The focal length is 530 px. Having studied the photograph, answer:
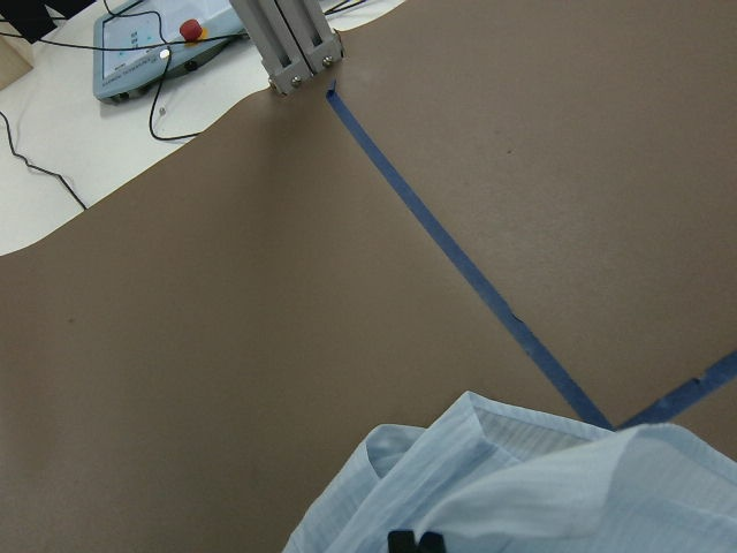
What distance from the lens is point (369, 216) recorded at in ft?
1.245

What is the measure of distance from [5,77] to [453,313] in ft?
3.214

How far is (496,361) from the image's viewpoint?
0.973 feet

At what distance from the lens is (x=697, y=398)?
0.256 meters

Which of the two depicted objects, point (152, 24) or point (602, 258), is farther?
point (152, 24)

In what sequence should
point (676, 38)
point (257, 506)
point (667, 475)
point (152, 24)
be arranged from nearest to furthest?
point (667, 475)
point (257, 506)
point (676, 38)
point (152, 24)

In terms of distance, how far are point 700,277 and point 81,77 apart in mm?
918

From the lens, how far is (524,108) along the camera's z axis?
383 mm

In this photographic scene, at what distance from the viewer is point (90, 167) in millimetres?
724

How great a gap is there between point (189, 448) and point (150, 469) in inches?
1.14

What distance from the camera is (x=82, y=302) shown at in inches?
17.11

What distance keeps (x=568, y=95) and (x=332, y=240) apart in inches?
7.70

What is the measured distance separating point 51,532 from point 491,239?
0.334 metres

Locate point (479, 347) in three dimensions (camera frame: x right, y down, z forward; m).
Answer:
(0.063, 0.041, 0.304)

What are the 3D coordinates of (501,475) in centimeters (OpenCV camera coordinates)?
(6.4, 9.8, 26.1)

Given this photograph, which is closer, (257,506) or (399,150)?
(257,506)

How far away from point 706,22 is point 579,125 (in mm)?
118

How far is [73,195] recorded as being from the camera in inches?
27.73

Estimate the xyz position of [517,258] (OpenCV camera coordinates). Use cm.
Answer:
(9.0, -1.0, 32.5)

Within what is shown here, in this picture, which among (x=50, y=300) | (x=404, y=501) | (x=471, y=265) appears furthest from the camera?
(x=50, y=300)

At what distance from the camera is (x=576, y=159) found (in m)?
0.347

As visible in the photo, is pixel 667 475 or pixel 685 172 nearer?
pixel 667 475

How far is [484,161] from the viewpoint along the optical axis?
14.61 inches
